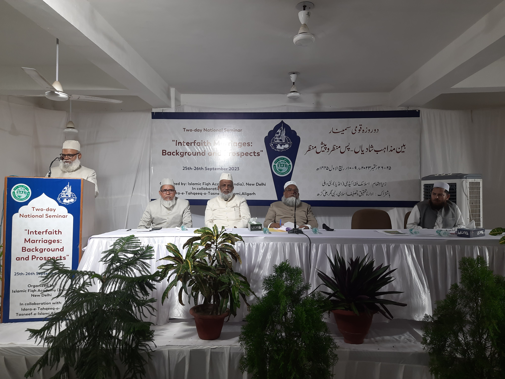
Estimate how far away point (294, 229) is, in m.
3.483
